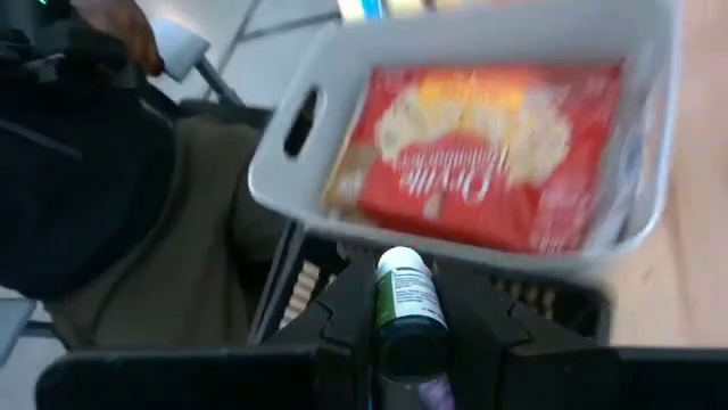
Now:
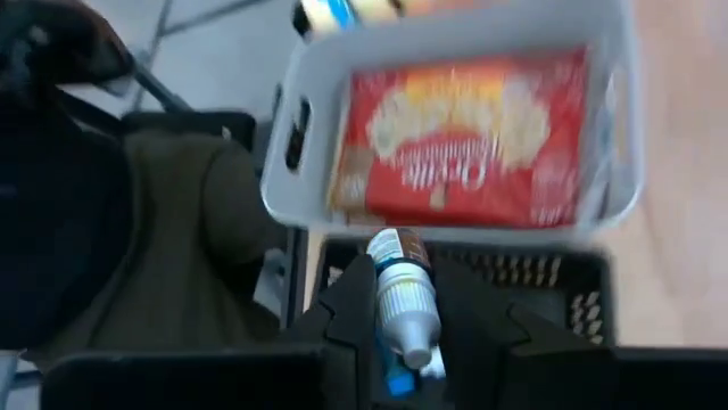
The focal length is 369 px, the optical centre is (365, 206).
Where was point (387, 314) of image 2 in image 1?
moved
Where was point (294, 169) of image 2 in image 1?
[292, 157]
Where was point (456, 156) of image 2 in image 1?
[461, 165]
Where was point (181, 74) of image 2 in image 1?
[249, 75]
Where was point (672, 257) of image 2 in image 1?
[706, 324]
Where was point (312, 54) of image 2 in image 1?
[333, 42]
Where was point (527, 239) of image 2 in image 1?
[514, 264]
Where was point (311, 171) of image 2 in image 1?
[311, 163]
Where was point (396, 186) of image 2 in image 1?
[392, 189]
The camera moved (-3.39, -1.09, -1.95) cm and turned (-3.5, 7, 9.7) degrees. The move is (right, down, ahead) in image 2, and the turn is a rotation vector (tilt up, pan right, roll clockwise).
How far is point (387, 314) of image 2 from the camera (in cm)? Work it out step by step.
Same point in image 1: it moved, so can't triangulate
Depth by eye: about 8.4 cm
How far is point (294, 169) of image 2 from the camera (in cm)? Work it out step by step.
Same point in image 1: (292, 157)
Lens distortion: small
Without the rotation = (292, 157) rotated by (3.5, -7, -9.7) degrees = (233, 149)
Shift in x = 233 - 294 = -61 px
Pixels from centre = 233 - 365 = -132 px
Depth = (focal length * move right - pixels from centre * move ahead) / shift = (369 * (-3.39) - (-132) * (-1.95)) / (-61) = (-1250.91 - 257.4) / (-61) = -1508.31 / (-61) = 24.7 cm
